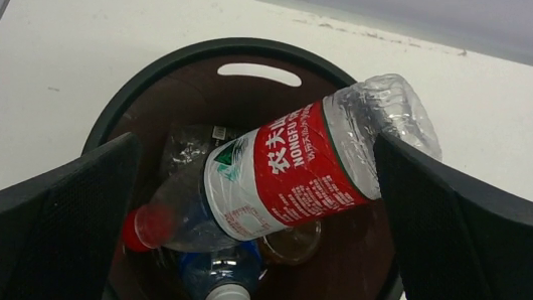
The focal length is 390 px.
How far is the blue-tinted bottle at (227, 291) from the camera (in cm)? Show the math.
Actual size: about 4.5 cm
Edges: (192, 298), (256, 286)
Size in the image = sqrt((256 - 192)^2 + (298 - 286)^2) = 65 px
Distance = focal length * actual size / size in the image = 390 * 4.5 / 65 = 27.0 cm
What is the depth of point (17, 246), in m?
0.078
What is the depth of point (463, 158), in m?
0.548
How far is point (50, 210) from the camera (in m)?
0.089
